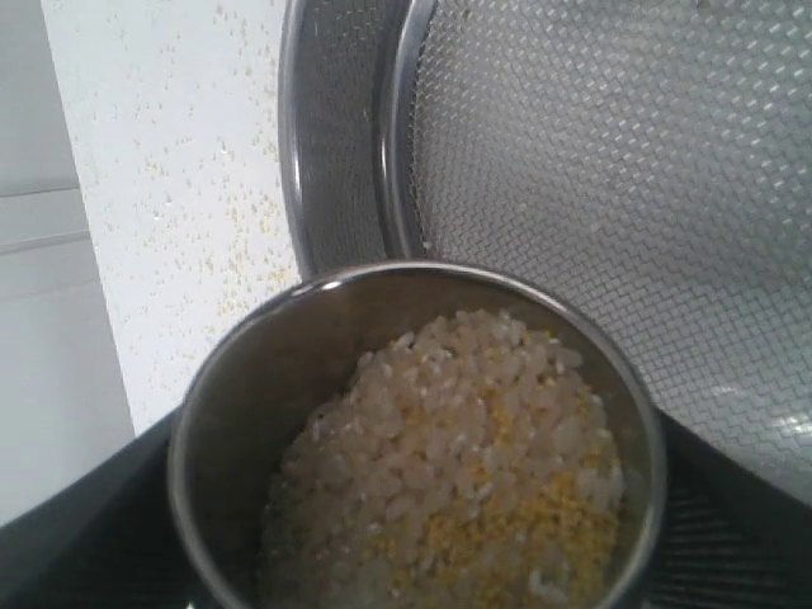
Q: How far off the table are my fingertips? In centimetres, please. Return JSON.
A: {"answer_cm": 9.3}
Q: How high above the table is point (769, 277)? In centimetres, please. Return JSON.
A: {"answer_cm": 2.1}
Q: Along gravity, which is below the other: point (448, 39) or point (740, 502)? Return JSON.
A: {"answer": "point (448, 39)"}
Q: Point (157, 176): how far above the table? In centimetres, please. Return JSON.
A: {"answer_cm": 0.0}
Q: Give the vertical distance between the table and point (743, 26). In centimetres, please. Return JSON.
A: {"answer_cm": 1.6}
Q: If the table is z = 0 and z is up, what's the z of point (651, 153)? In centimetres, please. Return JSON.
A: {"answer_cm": 1.9}
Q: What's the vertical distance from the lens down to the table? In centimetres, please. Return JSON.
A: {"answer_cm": 17.2}
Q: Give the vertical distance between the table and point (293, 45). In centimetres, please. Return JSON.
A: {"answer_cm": 6.1}
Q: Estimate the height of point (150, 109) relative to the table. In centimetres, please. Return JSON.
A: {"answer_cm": 0.0}
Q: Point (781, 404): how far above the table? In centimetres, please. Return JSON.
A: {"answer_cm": 2.2}
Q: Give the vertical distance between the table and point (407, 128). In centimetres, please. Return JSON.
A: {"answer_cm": 2.4}
